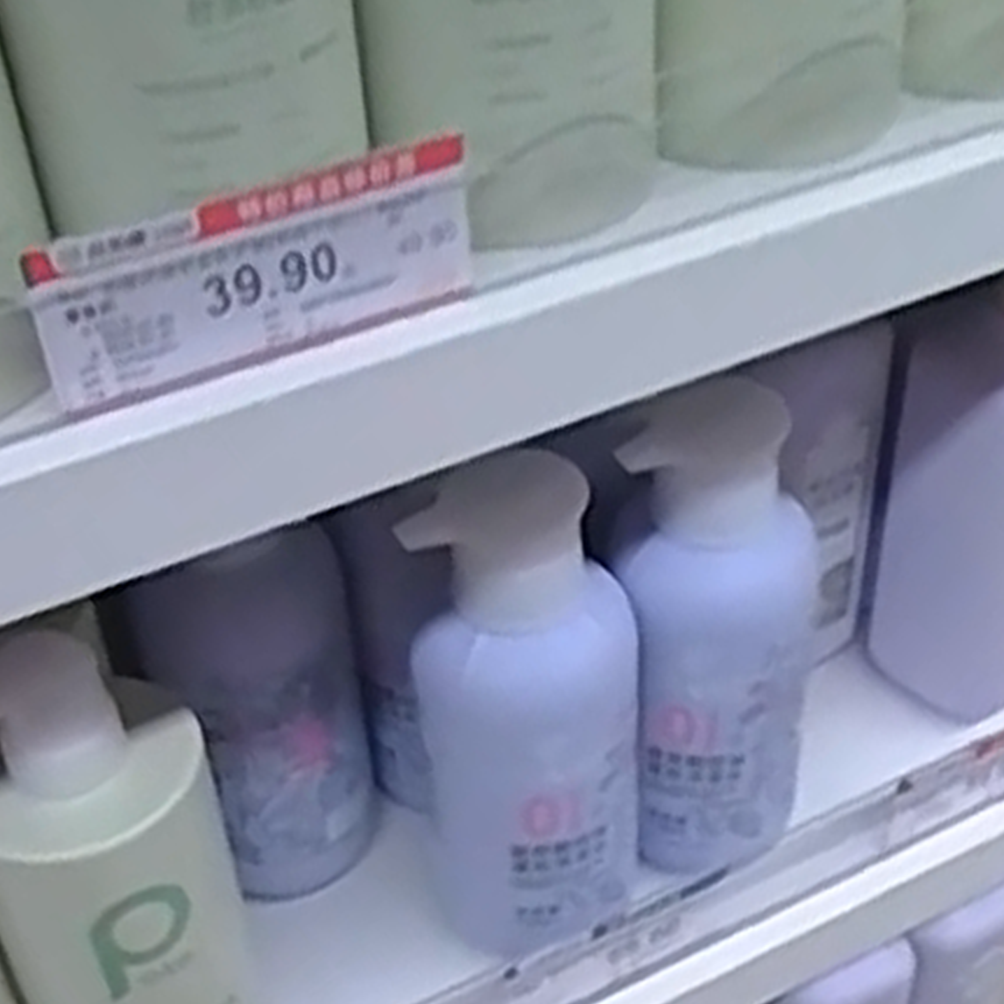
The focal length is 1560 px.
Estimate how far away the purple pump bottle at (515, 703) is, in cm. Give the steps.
Edge pixels: (502, 453), (557, 944)
Real size ≈ 17.8 cm
Size in the image = √((557 - 502)² + (944 - 453)²) = 494 px
Depth = focal length × real size / size in the image = 1560 × 17.8 / 494 = 56.2 cm
